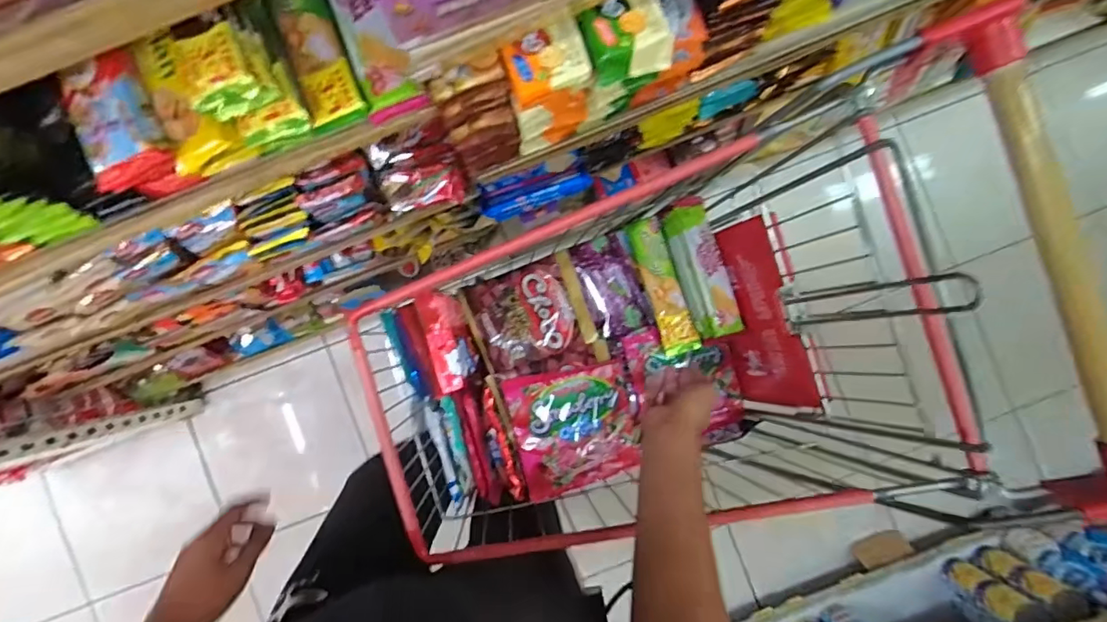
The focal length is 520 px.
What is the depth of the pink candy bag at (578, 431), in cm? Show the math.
Endpoints: (546, 373), (576, 490)
Actual size: about 16.8 cm
Size in pixels = sqrt((576 - 546)^2 + (490 - 373)^2) = 121 px
Depth = focal length * actual size / size in pixels = 520 * 16.8 / 121 = 72.2 cm
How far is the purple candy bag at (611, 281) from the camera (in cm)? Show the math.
Endpoints: (592, 240), (630, 333)
Actual size: about 15.0 cm
Size in pixels = sqrt((630 - 592)^2 + (333 - 240)^2) = 100 px
Depth = focal length * actual size / size in pixels = 520 * 15.0 / 100 = 78.0 cm
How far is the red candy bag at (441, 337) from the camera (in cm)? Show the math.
Endpoints: (432, 291), (461, 389)
Actual size: about 13.9 cm
Size in pixels = sqrt((461 - 432)^2 + (389 - 291)^2) = 102 px
Depth = focal length * actual size / size in pixels = 520 * 13.9 / 102 = 70.9 cm
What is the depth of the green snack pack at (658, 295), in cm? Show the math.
Endpoints: (636, 221), (685, 353)
Actual size: about 20.6 cm
Size in pixels = sqrt((685 - 636)^2 + (353 - 221)^2) = 141 px
Depth = focal length * actual size / size in pixels = 520 * 20.6 / 141 = 76.0 cm
